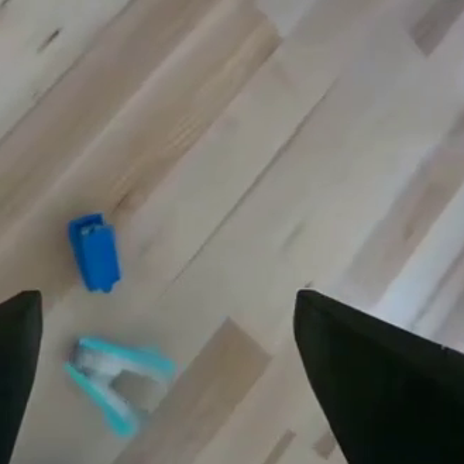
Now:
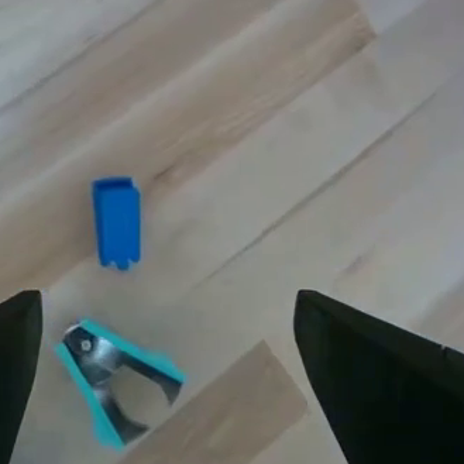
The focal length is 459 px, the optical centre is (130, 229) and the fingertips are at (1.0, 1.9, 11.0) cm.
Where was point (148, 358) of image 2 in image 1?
[140, 357]
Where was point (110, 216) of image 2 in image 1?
[90, 251]
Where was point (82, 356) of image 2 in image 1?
[87, 367]
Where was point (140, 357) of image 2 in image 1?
[133, 358]
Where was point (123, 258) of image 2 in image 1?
[107, 284]
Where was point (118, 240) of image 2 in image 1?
[100, 270]
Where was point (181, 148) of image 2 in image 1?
[135, 175]
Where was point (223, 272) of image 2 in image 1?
[188, 270]
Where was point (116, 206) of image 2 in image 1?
[94, 241]
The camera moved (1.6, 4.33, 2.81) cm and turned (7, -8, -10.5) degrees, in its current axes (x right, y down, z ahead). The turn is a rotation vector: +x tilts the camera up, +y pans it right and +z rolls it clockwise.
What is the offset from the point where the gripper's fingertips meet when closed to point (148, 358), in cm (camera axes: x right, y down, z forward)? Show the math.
Match in image 1: (140, 357)
Lens distortion: small
With the camera's turn undone = (140, 357) rotated by (-7, 8, 10.5) degrees = (176, 427)
Disparity in y = 427 - 358 = 69 px
Pixels from centre = 427 - 229 = 198 px
Depth = (focal length * move down - pixels from centre * move ahead) / disparity = (459 * 4.33 - 198 * 2.81) / 69 = (1987.47 - 556.38) / 69 = 1431.09 / 69 = 20.7 cm
Right of the camera = (x - centre x) * depth / focal length = (148 - 130) * 20.7 / 459 = 0.8 cm
Down from the camera = (y - centre y) * depth / focal length = (358 - 229) * 20.7 / 459 = 5.8 cm
From the fingertips = (right, down, depth) - fingertips = (0.8, 5.8, 20.7) - (1.0, 1.9, 11.0) = (-0.2, 3.9, 9.7) cm
Between the fingers? no
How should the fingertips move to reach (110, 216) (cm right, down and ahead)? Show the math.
Match in image 1: (90, 251)
Lens distortion: small
With the camera's turn undone = (90, 251) rotated by (-7, 8, 10.5) degrees = (145, 306)
Disparity in y = 306 - 216 = 90 px
Pixels from centre = 306 - 229 = 77 px
Depth = (focal length * move down - pixels from centre * move ahead) / disparity = (459 * 4.33 - 77 * 2.81) / 90 = (1987.47 - 216.37) / 90 = 1771.1 / 90 = 19.7 cm
Right of the camera = (x - centre x) * depth / focal length = (110 - 130) * 19.7 / 459 = -0.9 cm
Down from the camera = (y - centre y) * depth / focal length = (216 - 229) * 19.7 / 459 = -0.6 cm
From the fingertips = (right, down, depth) - fingertips = (-0.9, -0.6, 19.7) - (1.0, 1.9, 11.0) = (-1.9, -2.5, 8.7) cm
Between the fingers? no
